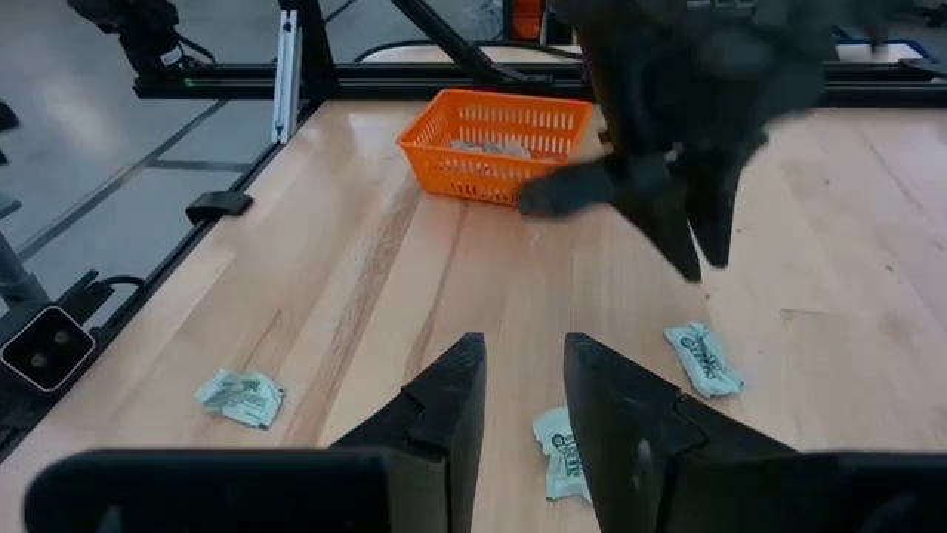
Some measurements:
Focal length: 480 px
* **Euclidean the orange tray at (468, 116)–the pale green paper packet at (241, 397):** 33.0 cm.
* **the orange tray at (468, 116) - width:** 16.8 cm.
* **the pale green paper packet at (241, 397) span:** 4.6 cm.
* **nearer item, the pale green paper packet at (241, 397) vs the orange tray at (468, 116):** The pale green paper packet.
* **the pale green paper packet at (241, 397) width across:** 3.0 cm.
